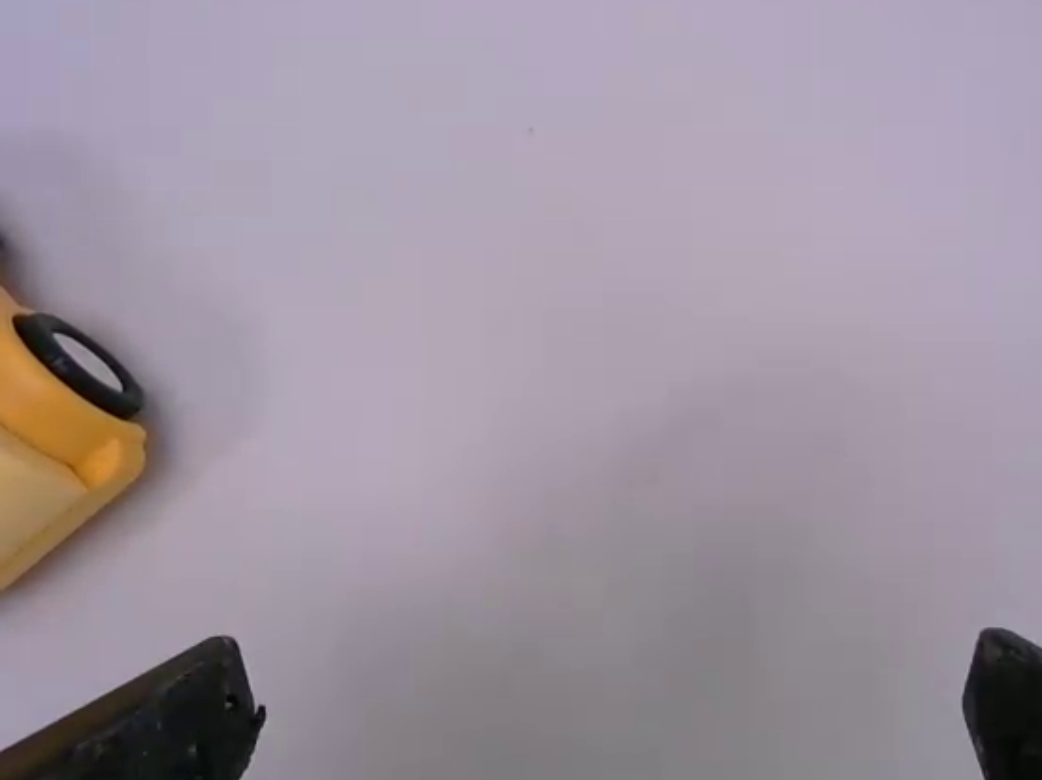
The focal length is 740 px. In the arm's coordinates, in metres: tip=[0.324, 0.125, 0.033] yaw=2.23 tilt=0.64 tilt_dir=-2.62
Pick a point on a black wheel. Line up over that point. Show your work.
Black wheel: at (76, 366)
Spot straight below the gripper: (581, 619)
Offset right in the picture ≈ -0.098 m
Offset up in the picture ≈ 0.051 m
Picture right, in the arm's axes = (cos(yaw), sin(yaw)) = (cos(2.23), sin(2.23)) = (-0.612, 0.790)
Picture up, in the arm's axes = (-sin(yaw), cos(yaw)) = (-0.790, -0.612)
Move = offset right * picture right + offset up * picture up = -0.098 * (-0.612, 0.790) + 0.051 * (-0.790, -0.612) = (0.020, -0.109) m
New position = tip + move = (0.324, 0.125) + (0.020, -0.109) = (0.344, 0.016) m
Distance to move = sqrt(0.020^2 + (-0.109)^2) = 0.111 m
Lined up already (within 0.02 m)? 0.111 >= 0.02, so no
